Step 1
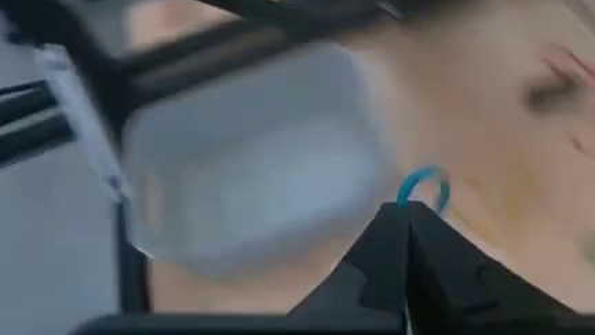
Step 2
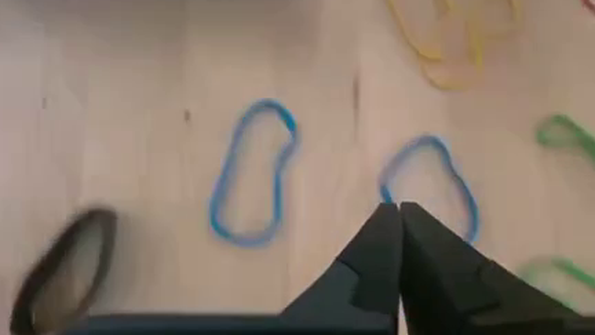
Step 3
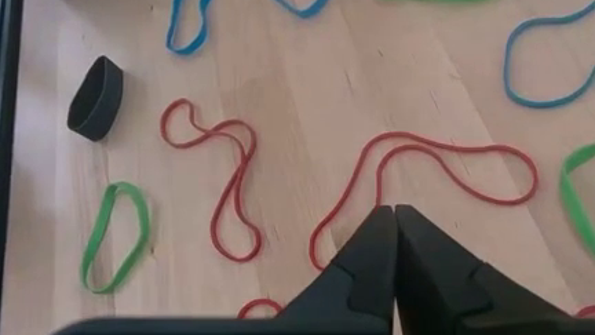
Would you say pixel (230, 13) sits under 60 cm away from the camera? yes
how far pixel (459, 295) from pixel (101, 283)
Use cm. 27.2 cm
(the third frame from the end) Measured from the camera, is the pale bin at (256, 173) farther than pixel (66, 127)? no
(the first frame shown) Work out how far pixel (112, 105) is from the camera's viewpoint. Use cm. 46.7 cm
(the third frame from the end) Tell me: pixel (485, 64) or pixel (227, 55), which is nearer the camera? pixel (485, 64)
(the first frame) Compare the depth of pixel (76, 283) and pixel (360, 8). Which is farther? pixel (360, 8)
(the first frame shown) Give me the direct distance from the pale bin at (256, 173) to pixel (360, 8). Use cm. 21.2 cm
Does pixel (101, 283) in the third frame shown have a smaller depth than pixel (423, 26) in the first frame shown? yes
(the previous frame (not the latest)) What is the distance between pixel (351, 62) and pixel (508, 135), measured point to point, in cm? 9.4 cm
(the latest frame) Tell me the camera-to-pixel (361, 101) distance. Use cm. 25.6 cm
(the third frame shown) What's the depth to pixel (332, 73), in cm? 27.1 cm
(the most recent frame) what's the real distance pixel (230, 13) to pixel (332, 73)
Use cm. 10.6 cm
